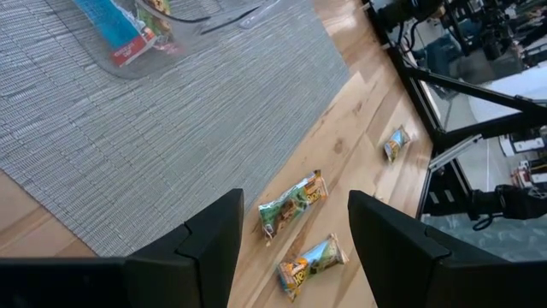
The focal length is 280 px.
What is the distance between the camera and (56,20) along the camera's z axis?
0.22 meters

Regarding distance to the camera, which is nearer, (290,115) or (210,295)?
(210,295)

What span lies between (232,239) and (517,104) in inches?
30.65

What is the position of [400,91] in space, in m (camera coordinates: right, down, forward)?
(0.313, -0.162, 0.691)

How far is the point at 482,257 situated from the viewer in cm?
5.9

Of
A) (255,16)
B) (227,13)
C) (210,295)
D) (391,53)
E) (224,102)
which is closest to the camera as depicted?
(210,295)

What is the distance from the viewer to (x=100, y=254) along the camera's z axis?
0.20 meters

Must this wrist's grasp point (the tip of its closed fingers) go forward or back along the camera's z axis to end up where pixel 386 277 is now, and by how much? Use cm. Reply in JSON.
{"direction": "back", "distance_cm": 3.1}

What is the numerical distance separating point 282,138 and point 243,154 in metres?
0.07

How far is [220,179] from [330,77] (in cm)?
29.3

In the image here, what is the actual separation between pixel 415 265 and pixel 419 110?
30.59 inches

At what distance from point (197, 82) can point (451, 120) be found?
0.76m

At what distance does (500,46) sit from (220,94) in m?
1.73

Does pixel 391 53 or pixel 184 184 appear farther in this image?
pixel 391 53

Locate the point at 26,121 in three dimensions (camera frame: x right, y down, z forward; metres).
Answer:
(-0.172, -0.025, 0.190)

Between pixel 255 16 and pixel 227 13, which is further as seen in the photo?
pixel 255 16

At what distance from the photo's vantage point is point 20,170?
0.18 m

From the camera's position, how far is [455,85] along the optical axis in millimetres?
670

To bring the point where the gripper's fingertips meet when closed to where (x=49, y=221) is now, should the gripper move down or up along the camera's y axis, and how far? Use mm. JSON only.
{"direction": "down", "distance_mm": 25}

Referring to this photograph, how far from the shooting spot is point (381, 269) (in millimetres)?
81

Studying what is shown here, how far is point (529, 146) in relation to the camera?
4.33 meters

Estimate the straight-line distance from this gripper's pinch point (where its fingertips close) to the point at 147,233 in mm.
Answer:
168

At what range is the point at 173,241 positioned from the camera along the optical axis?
65 mm

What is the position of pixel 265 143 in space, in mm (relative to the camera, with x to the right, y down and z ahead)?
(-12, -16, 338)

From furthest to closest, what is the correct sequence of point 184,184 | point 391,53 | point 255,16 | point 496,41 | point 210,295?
point 496,41 → point 391,53 → point 255,16 → point 184,184 → point 210,295

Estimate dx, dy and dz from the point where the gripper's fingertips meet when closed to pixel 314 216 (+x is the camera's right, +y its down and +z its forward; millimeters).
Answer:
(42, 61, 257)

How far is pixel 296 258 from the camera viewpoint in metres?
0.33
